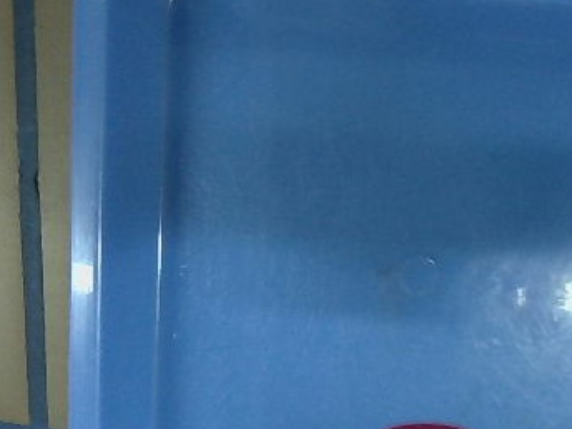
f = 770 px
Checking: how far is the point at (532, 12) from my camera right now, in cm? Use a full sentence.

The camera sees the point at (532, 12) at a depth of 28.1 cm.

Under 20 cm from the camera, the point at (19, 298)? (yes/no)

no

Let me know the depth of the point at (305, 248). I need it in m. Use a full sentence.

The point at (305, 248) is at a depth of 0.317 m.

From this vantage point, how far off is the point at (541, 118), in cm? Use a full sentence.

The z-distance from the camera to the point at (541, 118) is 28.3 cm.

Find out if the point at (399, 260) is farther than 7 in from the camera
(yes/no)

yes

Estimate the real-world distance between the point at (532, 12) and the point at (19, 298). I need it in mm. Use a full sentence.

The real-world distance between the point at (532, 12) and the point at (19, 298) is approximately 254 mm.

